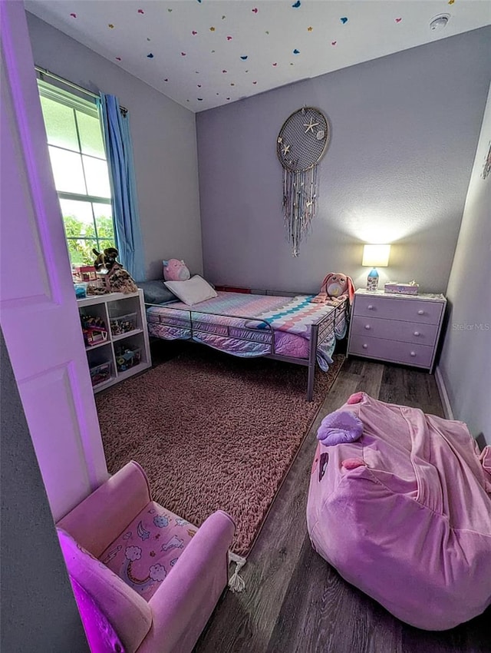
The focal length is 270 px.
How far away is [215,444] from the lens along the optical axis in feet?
5.62

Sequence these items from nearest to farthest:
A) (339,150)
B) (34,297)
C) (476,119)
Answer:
(34,297) < (476,119) < (339,150)

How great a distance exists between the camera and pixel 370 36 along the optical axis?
227 centimetres

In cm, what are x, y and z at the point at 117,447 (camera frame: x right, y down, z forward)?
(-80, 75, 171)

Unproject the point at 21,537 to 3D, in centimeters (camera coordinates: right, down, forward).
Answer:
(-33, 31, 41)

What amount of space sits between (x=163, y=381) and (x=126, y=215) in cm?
173

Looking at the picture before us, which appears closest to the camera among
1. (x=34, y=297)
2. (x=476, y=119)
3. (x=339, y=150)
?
(x=34, y=297)

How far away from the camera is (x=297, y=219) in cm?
328

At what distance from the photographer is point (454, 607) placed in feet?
2.65

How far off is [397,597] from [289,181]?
346cm

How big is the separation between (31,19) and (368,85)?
2.82 m

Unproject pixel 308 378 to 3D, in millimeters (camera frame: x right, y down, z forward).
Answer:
(531, 440, 2334)

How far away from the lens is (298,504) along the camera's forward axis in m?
1.33

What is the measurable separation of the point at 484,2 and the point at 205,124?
2728 mm

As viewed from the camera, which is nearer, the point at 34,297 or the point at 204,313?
the point at 34,297

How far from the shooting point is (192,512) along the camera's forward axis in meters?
1.30

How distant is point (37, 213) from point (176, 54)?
2709 millimetres

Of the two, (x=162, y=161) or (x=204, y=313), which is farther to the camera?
(x=162, y=161)

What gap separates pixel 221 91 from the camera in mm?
3057

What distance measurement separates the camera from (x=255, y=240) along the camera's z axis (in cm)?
359

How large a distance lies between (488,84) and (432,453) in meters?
3.03

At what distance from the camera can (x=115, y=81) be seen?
8.59 feet
